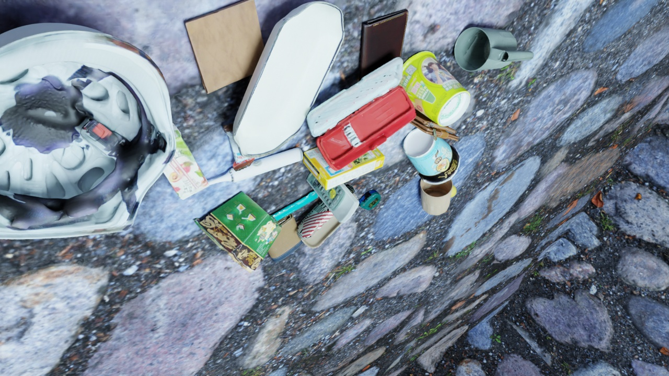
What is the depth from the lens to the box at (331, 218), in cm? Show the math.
Opposite edges: (301, 240), (354, 192)
Real size across the view ~ 15.8 cm
Apparent size = sqrt((354 - 301)**2 + (240 - 192)**2) = 72 px
Focal length ~ 480 px
Distance from the camera = focal length * real size / apparent size = 480 * 15.8 / 72 = 105.3 cm
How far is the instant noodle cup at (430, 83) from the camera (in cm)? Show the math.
Opposite edges: (406, 60), (460, 118)
Real size across the view ~ 15.3 cm
Apparent size = sqrt((460 - 406)**2 + (118 - 60)**2) = 79 px
Distance from the camera = focal length * real size / apparent size = 480 * 15.3 / 79 = 93.0 cm
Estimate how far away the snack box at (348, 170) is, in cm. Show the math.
Opposite edges: (302, 160), (384, 161)
Real size across the view ~ 16.0 cm
Apparent size = sqrt((384 - 302)**2 + (161 - 160)**2) = 82 px
Distance from the camera = focal length * real size / apparent size = 480 * 16.0 / 82 = 93.7 cm
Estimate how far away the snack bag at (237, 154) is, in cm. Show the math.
Opposite edges: (223, 126), (249, 165)
Real size across the view ~ 7.9 cm
Apparent size = sqrt((249 - 223)**2 + (165 - 126)**2) = 47 px
Distance from the camera = focal length * real size / apparent size = 480 * 7.9 / 47 = 80.7 cm
